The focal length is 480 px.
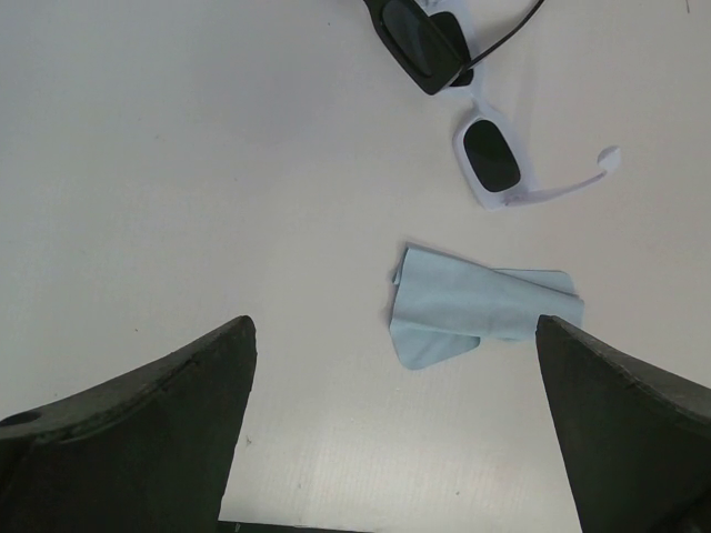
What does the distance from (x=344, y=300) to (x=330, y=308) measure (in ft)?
0.034

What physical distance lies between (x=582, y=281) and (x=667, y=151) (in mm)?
124

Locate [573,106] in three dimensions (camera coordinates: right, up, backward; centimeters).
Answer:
(15.8, 11.6, -33.2)

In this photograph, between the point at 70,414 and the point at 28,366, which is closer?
the point at 70,414

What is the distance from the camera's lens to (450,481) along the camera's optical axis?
318 mm

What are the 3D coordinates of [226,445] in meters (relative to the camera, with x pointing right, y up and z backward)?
(-0.033, -0.046, -0.126)

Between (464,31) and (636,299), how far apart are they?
230 millimetres

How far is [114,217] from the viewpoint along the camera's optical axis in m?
0.288

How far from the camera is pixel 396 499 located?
0.313m

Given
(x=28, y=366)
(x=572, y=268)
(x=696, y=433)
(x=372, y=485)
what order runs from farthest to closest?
(x=572, y=268) > (x=372, y=485) > (x=28, y=366) > (x=696, y=433)

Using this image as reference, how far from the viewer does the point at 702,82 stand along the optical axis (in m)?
0.348

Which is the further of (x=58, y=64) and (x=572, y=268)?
(x=572, y=268)

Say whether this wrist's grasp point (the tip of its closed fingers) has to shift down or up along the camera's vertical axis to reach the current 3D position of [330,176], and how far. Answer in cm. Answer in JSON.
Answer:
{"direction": "up", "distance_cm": 7.6}

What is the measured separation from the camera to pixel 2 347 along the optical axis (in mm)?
280

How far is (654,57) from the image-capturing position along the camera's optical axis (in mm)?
342

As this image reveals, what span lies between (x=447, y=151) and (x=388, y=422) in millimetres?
184

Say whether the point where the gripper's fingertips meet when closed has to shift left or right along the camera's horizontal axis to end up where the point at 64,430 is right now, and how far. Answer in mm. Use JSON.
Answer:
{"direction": "left", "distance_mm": 52}

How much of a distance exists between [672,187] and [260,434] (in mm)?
346

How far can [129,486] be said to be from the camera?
83 millimetres

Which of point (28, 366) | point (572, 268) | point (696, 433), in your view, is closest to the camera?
point (696, 433)

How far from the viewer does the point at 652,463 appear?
0.250 feet

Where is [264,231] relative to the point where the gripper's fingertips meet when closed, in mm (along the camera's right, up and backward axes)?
(-67, 40, -152)

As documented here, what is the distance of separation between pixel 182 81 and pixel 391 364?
21.5 centimetres

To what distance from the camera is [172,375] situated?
0.099 metres

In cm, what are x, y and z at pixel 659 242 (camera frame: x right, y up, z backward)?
(23.1, 1.8, -34.2)

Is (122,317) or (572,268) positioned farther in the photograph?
(572,268)

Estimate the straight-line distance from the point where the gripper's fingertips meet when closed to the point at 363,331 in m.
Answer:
0.162
